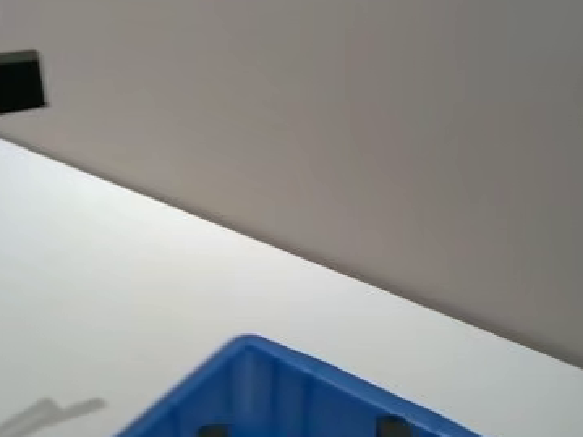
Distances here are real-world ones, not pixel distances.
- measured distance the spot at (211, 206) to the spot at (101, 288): 147 millimeters
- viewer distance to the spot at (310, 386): 345 millimeters
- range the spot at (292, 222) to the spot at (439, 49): 200 millimeters
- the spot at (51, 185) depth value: 649 millimeters
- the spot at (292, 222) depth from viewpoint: 575 millimeters
